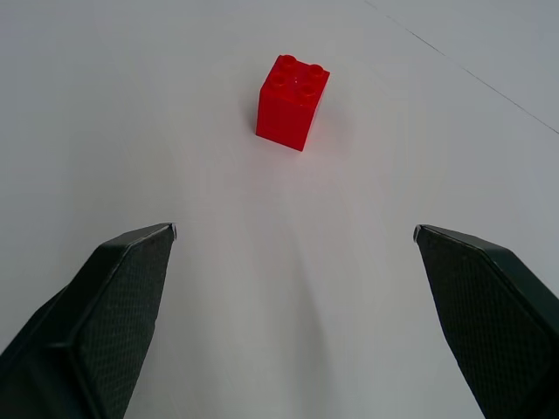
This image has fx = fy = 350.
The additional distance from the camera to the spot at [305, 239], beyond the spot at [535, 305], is twelve centimetres.
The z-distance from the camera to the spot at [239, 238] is seventeen centimetres.
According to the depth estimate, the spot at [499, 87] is twenty-six centimetres from the camera.
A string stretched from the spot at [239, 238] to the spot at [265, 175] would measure four centimetres.
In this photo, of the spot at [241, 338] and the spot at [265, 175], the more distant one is the spot at [265, 175].
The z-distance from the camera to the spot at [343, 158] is twenty-one centimetres.
